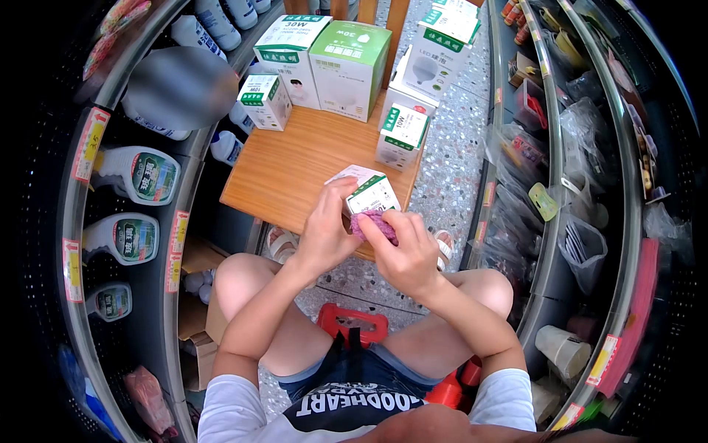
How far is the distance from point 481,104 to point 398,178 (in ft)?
2.834

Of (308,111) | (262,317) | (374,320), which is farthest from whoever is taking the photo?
(374,320)

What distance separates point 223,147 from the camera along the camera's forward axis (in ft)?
1.647

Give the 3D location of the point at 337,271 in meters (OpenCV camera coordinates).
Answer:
(-0.100, 0.171, 0.820)

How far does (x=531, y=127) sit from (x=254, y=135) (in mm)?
1060

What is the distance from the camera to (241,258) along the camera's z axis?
37.5cm

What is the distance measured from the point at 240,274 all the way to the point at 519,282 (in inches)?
34.07

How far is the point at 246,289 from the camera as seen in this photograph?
30.8 cm

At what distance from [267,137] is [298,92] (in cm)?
11.4

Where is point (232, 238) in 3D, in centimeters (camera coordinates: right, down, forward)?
(-43.7, 4.6, 66.2)

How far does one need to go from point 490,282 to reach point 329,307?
0.610m

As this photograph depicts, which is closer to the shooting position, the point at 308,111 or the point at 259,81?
the point at 259,81

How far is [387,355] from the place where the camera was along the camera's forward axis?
1.570 feet

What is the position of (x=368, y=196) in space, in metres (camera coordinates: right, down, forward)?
(0.005, -0.037, 0.291)

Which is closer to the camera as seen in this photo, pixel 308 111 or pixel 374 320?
pixel 308 111

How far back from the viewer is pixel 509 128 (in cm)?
68.3

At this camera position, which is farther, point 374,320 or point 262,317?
point 374,320

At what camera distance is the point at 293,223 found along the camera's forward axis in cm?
41.0

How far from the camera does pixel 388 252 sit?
254 mm

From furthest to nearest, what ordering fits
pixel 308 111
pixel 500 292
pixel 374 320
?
pixel 374 320 → pixel 308 111 → pixel 500 292

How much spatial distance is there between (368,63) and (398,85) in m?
0.055

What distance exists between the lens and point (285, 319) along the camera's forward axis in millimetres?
418

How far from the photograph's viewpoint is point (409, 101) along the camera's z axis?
0.293m
